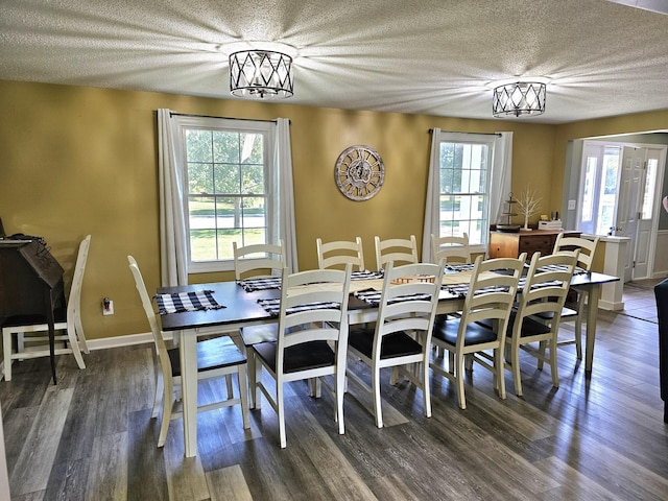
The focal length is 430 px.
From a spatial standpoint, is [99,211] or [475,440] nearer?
[475,440]

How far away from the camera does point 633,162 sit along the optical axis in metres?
6.84

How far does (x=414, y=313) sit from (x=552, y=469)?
1316 mm

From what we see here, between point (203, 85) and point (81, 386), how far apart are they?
2633mm

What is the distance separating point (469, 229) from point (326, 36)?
404 centimetres

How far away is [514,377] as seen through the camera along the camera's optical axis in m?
3.20

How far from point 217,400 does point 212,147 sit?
255 cm

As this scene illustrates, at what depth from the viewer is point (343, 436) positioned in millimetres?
2658

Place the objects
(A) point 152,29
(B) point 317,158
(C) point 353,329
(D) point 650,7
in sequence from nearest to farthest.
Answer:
1. (D) point 650,7
2. (A) point 152,29
3. (C) point 353,329
4. (B) point 317,158

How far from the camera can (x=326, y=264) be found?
3.89 m

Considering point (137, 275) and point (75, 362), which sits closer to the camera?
point (137, 275)

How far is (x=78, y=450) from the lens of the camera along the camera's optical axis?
2.50 m

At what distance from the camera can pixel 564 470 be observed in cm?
233

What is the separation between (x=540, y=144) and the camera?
6.13 meters

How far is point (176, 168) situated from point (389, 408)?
2976mm

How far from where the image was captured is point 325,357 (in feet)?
8.87

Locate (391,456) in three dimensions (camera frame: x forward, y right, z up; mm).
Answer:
(2463, 330, -1174)

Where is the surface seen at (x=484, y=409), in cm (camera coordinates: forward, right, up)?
(297, 104, -109)

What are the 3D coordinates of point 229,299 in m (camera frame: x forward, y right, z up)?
(2.84, -0.69, -0.32)

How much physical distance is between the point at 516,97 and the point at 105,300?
13.4ft

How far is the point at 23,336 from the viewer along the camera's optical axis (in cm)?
373

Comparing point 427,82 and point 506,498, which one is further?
point 427,82

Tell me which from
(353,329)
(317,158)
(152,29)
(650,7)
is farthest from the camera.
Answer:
(317,158)
